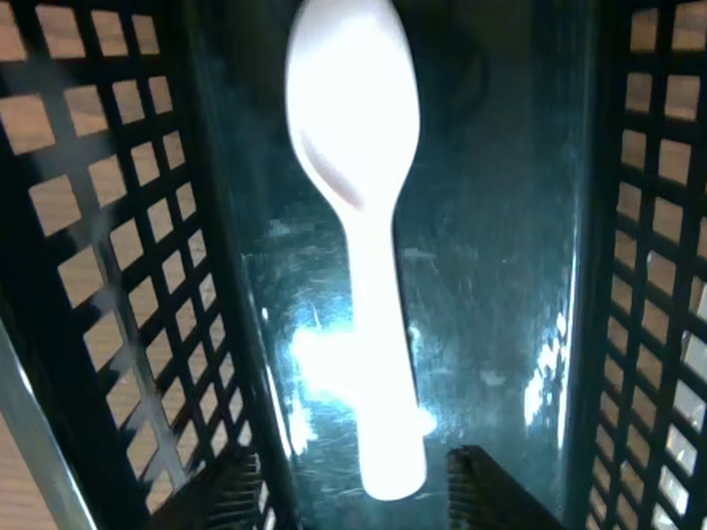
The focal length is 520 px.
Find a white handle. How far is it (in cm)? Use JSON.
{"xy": [392, 455], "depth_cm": 18.4}
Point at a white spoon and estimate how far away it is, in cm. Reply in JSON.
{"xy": [349, 77], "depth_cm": 12.8}
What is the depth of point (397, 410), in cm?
17.6
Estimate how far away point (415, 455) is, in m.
0.184
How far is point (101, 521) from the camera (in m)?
0.087
